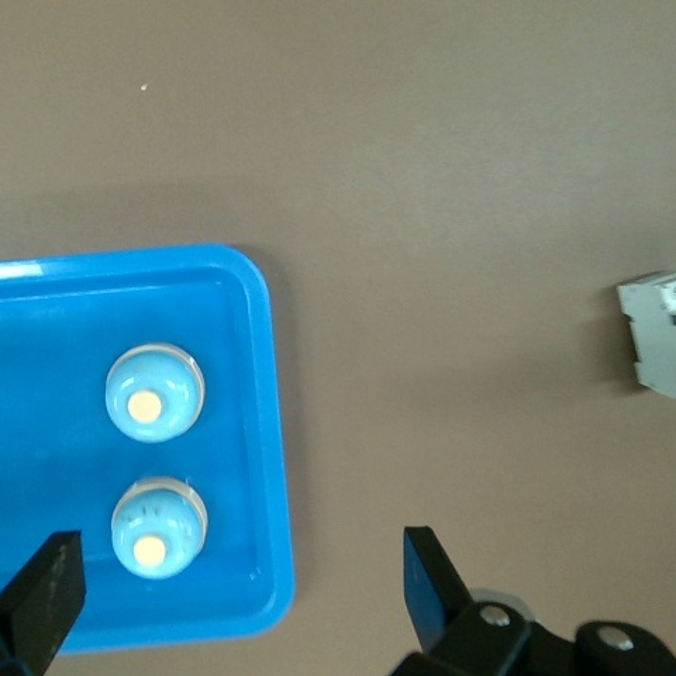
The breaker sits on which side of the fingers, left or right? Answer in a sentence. I'd say right.
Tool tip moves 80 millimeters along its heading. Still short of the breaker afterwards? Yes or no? Yes.
